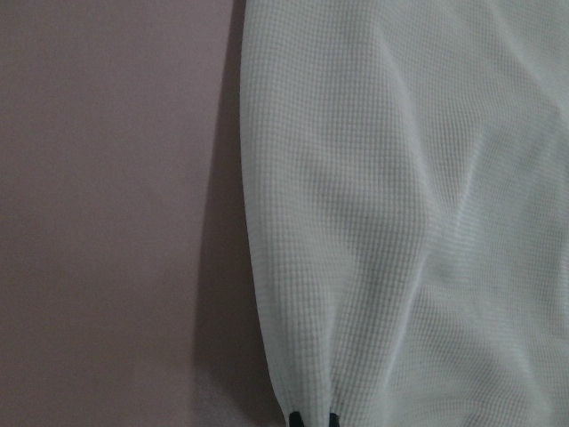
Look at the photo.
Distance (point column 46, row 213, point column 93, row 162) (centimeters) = 2.4
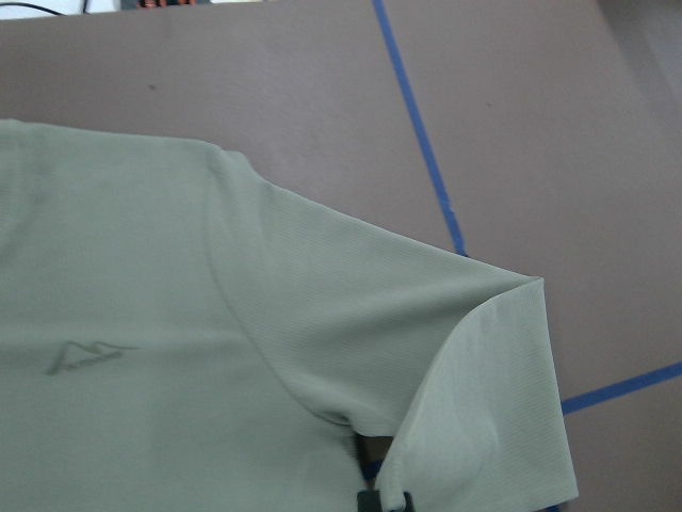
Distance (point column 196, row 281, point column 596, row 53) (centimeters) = 44.9
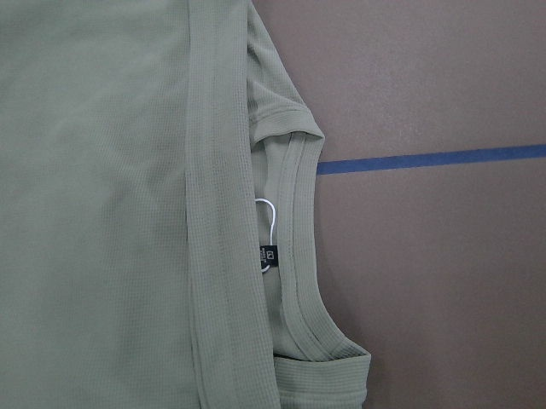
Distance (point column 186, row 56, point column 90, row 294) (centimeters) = 20.7
